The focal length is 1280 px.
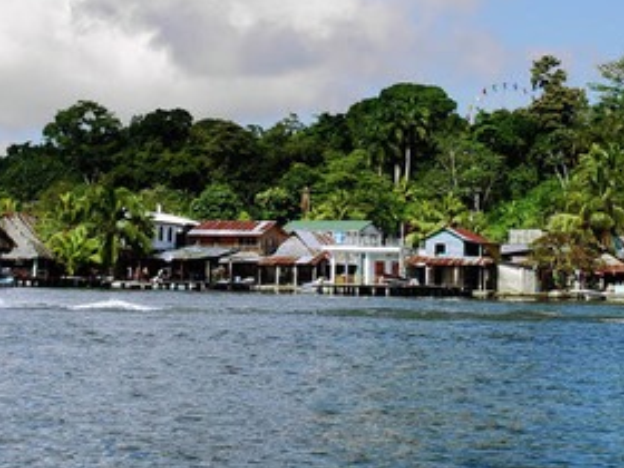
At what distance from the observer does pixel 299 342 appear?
4618 centimetres

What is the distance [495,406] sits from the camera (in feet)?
89.1

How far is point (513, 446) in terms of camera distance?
21456 millimetres

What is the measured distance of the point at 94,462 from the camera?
19348 mm

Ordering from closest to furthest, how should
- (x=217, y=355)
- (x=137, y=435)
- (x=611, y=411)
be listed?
1. (x=137, y=435)
2. (x=611, y=411)
3. (x=217, y=355)

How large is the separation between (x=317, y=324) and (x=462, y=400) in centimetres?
2991

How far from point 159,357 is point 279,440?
17311 mm

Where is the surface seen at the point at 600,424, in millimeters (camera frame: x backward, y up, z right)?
(-24546, -3640, 5520)

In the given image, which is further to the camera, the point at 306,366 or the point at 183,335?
the point at 183,335

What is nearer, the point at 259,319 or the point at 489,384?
the point at 489,384

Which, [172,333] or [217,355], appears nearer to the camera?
[217,355]

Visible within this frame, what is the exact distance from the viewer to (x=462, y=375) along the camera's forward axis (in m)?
34.2

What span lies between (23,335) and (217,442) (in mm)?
27296

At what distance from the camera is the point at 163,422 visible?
24.0 metres

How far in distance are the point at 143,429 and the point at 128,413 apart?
224 cm

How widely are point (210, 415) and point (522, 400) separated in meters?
7.46

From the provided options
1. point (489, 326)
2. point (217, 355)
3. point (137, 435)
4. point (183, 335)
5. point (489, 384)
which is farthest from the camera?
point (489, 326)

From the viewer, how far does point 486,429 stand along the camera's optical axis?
77.6 feet

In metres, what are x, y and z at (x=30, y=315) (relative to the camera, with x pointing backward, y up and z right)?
(-61.19, -3.83, -13.31)

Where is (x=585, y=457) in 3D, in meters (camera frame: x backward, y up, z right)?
(-20.41, -3.55, 4.34)

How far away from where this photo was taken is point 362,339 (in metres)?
47.9

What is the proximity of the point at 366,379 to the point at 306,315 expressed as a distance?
34.0m

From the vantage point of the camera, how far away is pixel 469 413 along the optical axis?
25.9 meters
